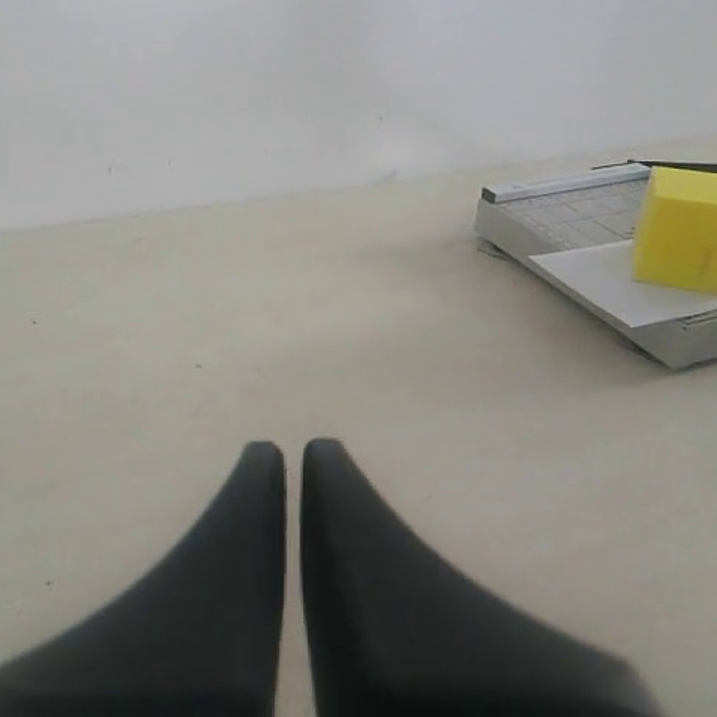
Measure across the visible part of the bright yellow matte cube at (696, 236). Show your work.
Physical size ≈ 8.2 cm
Edge pixels: (688, 288), (707, 171)
Apparent size = √((707 − 688)² + (288 − 171)²) = 119 px
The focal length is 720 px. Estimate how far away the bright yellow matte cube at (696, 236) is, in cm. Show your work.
Distance = focal length × physical size ÷ apparent size = 720 × 8.2 ÷ 119 = 49.6 cm
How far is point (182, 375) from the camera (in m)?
0.46
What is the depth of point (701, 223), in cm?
45.5
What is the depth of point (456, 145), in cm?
74.9
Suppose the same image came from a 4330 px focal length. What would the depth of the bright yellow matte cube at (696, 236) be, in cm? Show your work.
Distance = focal length × physical size ÷ apparent size = 4330 × 8.2 ÷ 119 = 298.4 cm
